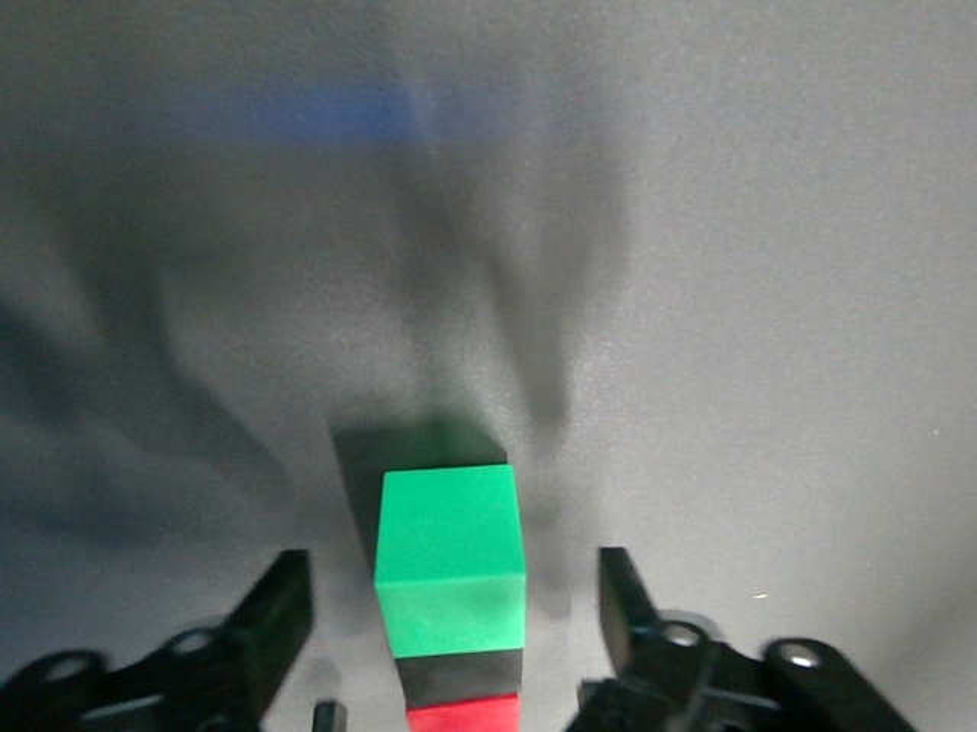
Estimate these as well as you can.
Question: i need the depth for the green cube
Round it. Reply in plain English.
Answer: The green cube appears at a camera distance of 13 cm.

